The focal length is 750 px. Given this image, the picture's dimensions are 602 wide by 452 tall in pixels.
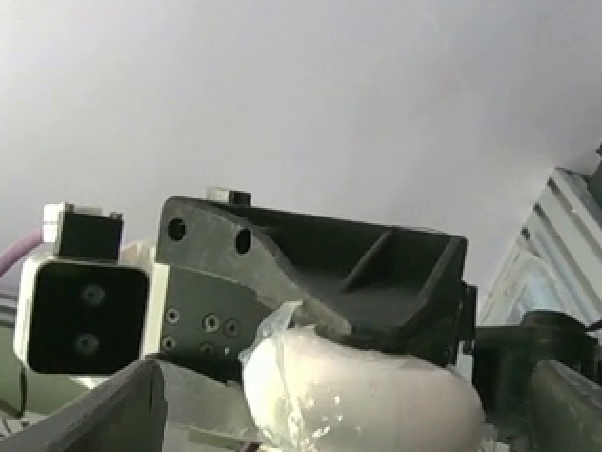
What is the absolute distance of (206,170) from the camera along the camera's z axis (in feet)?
2.374

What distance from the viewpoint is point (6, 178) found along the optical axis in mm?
718

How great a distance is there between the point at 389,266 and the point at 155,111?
50.9 cm

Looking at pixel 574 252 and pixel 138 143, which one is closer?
pixel 574 252

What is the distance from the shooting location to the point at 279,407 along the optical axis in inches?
5.58

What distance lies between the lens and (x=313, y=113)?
69.8cm

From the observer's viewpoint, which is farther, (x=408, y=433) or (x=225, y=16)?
(x=225, y=16)

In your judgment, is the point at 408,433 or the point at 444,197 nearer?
the point at 408,433

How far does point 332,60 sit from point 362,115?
6.0 centimetres

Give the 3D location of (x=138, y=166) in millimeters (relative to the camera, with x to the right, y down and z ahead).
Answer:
(-152, -55, 718)

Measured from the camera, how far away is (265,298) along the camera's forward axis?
20.4cm

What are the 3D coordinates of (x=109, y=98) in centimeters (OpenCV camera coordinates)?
(-16.9, -11.2, 68.3)

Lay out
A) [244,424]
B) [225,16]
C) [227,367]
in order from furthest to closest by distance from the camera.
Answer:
1. [225,16]
2. [227,367]
3. [244,424]

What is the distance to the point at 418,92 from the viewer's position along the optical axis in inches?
27.21

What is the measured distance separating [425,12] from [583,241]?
0.245 m

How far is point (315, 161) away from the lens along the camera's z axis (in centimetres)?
72.4

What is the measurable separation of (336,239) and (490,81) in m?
0.499

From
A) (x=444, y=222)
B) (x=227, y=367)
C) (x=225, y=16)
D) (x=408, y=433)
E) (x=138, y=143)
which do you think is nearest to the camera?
(x=408, y=433)

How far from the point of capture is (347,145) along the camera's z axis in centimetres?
71.6

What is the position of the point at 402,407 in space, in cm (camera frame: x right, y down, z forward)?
(1.8, 3.2, 13.0)

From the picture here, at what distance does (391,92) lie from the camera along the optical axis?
69.1 cm

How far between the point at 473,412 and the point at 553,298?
57.7cm

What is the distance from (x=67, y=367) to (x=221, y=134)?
455 mm
